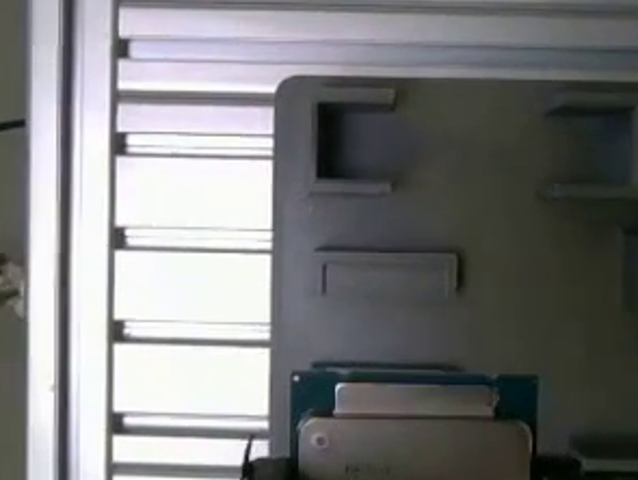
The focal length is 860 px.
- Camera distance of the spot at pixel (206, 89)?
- 35.9 centimeters
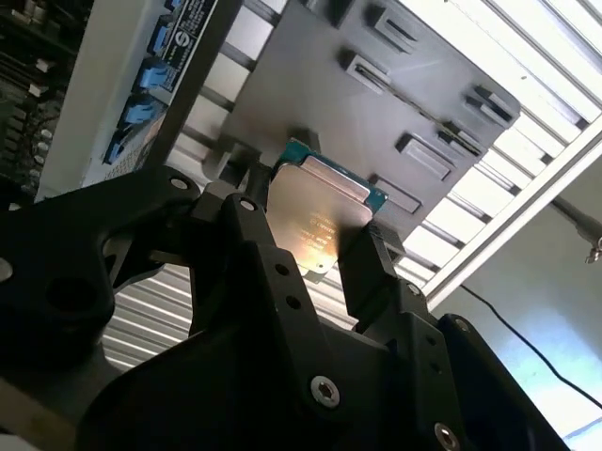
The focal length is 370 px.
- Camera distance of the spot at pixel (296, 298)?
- 8.0 centimeters
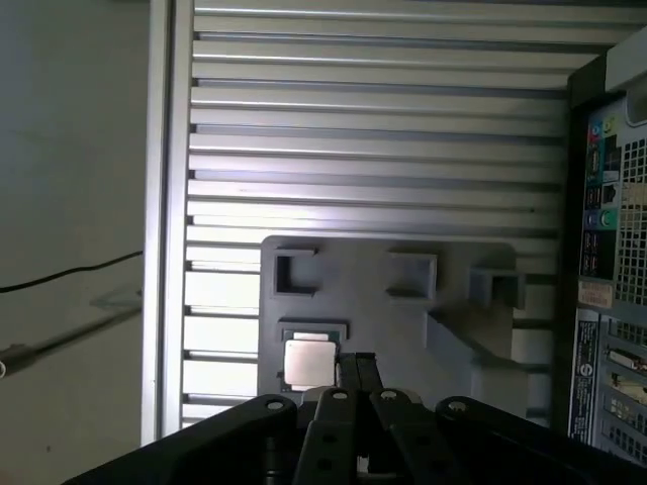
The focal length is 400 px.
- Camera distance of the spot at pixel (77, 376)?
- 121.9 centimeters
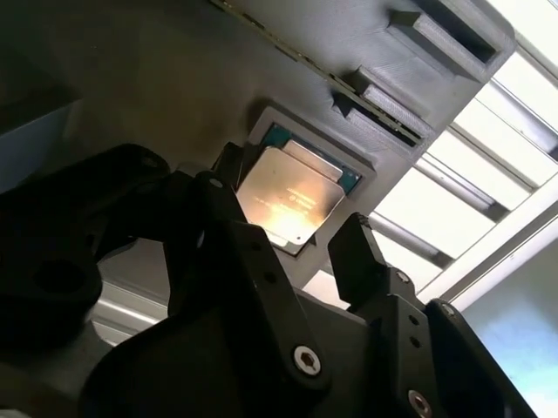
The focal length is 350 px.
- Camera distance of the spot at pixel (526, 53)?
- 14.5 centimeters
